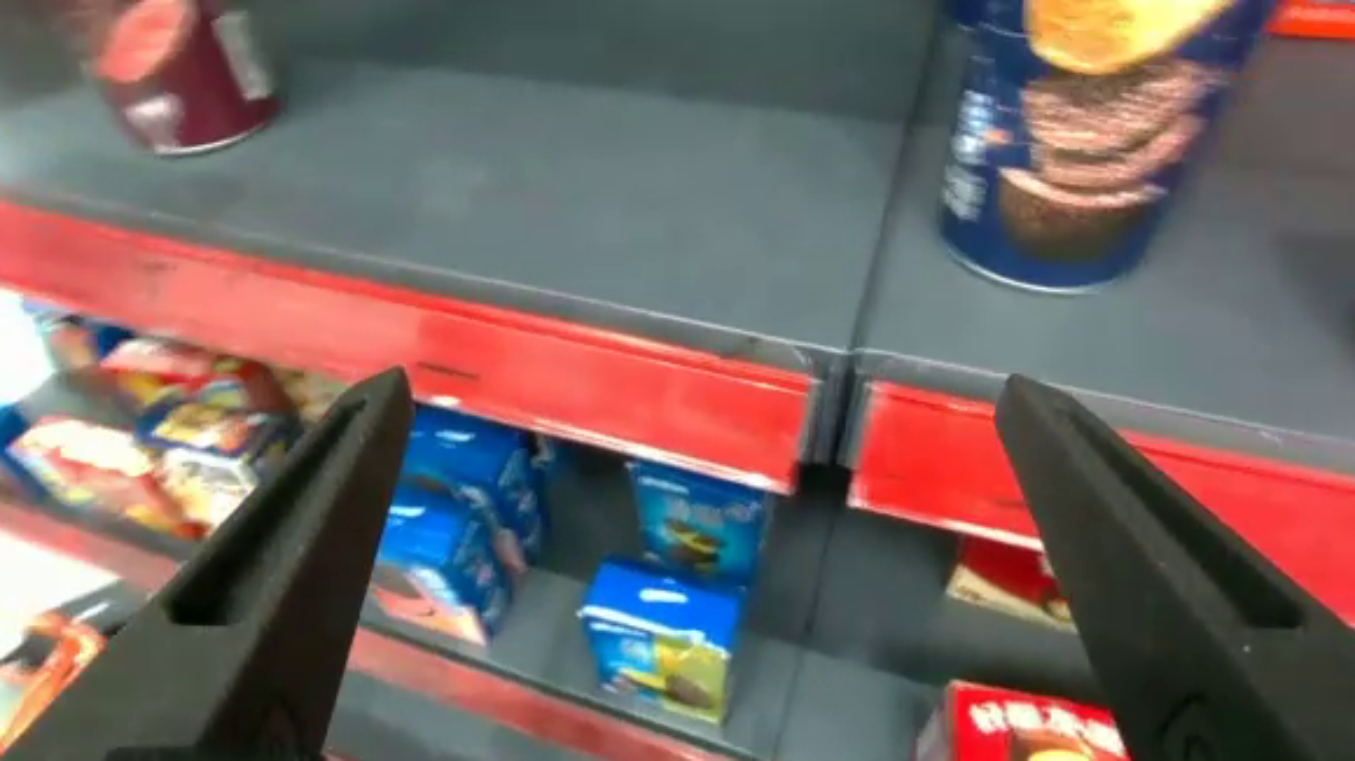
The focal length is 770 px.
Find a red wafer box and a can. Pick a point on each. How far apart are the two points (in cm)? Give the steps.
Red wafer box: at (1019, 757), depth ≈ 44.1 cm
Can: at (1096, 73), depth ≈ 19.6 cm
Offset in the image plane ≈ 30.3 cm
Depth offset = 44.1 - 19.6 = 24.5 cm
Total distance = sqrt(offset in the image plane^2 + depth offset^2) = sqrt(30.3^2 + 24.5^2) = 39.0 cm
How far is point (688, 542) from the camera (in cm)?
57.2
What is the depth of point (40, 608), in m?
1.025
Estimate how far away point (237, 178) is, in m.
0.315
